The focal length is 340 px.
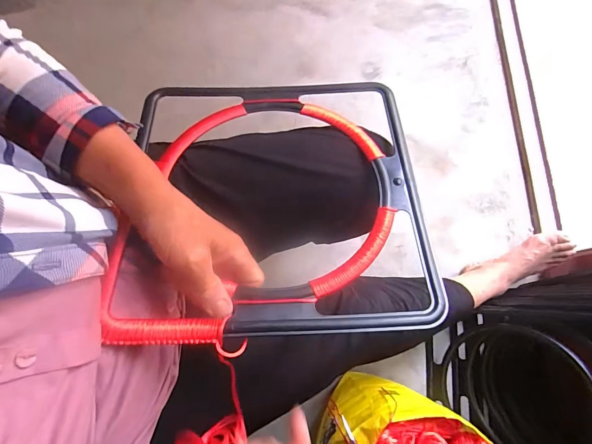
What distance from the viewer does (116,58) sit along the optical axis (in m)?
0.97

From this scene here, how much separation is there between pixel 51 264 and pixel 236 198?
7.79 inches

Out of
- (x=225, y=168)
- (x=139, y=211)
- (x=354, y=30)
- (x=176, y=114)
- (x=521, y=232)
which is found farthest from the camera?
(x=354, y=30)

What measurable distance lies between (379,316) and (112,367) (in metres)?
0.23

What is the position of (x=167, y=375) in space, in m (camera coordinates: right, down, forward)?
(-0.124, 0.149, 0.325)

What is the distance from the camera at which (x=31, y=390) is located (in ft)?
0.74

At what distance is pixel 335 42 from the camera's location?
0.94m

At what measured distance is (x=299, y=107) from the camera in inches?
17.12

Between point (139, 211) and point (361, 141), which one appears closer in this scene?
point (139, 211)

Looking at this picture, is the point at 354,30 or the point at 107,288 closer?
the point at 107,288

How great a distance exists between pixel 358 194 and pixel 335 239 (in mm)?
89

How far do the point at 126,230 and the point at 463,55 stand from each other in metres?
0.99

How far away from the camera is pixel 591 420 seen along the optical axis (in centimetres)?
55.3

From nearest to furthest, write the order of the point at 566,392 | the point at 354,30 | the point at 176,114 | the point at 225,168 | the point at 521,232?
the point at 225,168, the point at 176,114, the point at 566,392, the point at 521,232, the point at 354,30

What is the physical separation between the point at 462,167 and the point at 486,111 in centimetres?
18.0

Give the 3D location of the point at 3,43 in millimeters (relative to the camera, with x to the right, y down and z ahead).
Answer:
(-240, -147, 277)

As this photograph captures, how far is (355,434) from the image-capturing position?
494 mm

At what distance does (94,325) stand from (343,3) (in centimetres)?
103.8

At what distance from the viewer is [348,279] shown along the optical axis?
32.8 cm

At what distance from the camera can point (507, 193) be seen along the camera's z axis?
33.24 inches

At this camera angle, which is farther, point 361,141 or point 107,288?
point 361,141

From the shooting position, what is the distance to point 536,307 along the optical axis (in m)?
0.62

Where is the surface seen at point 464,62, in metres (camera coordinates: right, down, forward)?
(0.464, -0.437, 0.927)
